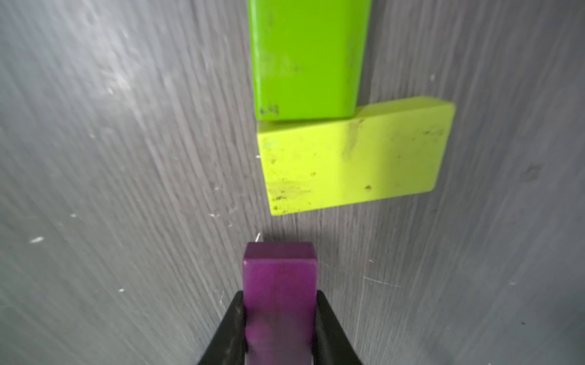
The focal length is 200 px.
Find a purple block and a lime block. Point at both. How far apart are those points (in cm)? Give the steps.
Purple block: pixel (280, 272), depth ≈ 7.4 cm
Lime block: pixel (354, 155), depth ≈ 6.3 cm
Difference in the image plane ≈ 4.4 cm
Depth difference = 7.4 - 6.3 = 1.1 cm
Distance = √(difference in the image plane² + depth difference²) = √(4.4² + 1.1²) = 4.5 cm
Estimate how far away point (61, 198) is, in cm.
8.0
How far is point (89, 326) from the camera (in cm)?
11.8
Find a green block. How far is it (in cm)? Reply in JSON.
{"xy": [308, 59], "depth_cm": 5.3}
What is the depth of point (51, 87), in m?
0.06
